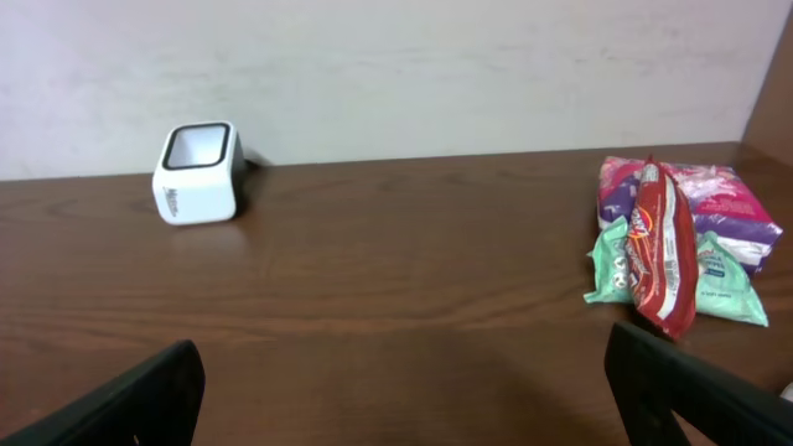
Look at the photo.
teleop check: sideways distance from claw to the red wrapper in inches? That's 8.1 inches to the right.
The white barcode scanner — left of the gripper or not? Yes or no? Yes.
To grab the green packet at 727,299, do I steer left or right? It's right for the green packet at 727,299.
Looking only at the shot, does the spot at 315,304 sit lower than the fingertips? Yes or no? No.
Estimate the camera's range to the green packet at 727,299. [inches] Estimated at 11.9 inches.
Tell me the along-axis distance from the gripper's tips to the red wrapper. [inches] The red wrapper is 8.0 inches ahead.
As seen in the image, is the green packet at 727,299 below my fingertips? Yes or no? No.
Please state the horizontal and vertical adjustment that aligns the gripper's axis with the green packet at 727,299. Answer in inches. Move 10.0 inches to the right and 4.3 inches down.
